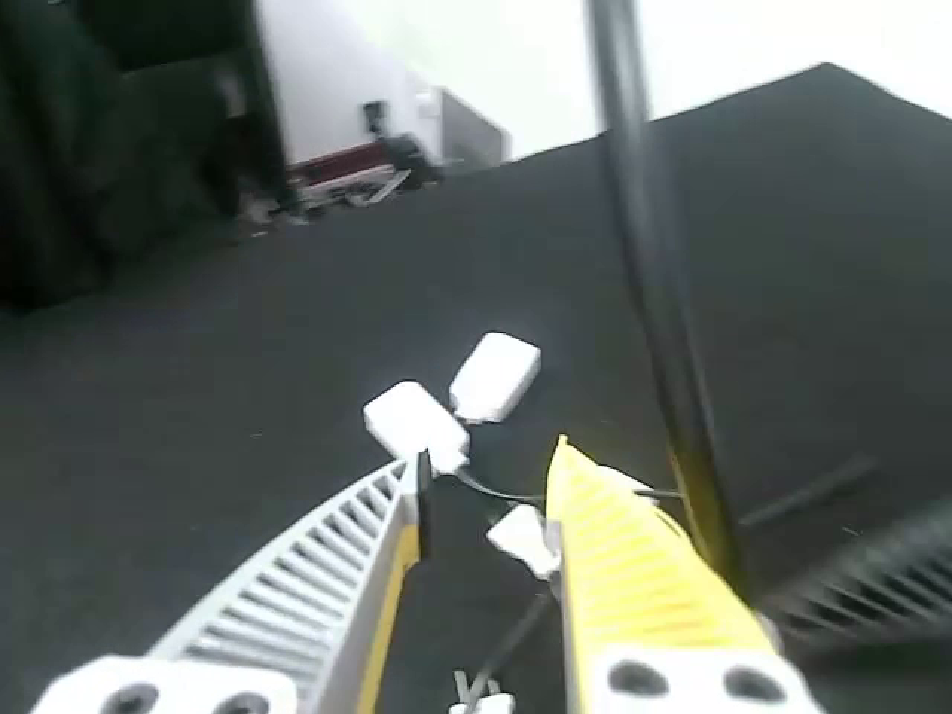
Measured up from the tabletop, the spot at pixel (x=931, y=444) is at 0 mm.
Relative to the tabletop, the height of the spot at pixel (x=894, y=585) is 193 mm.
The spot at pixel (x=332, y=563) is 217 mm above the tabletop.
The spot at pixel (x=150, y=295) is 0 mm above the tabletop.
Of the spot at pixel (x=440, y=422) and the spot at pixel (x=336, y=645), the spot at pixel (x=336, y=645) is higher.
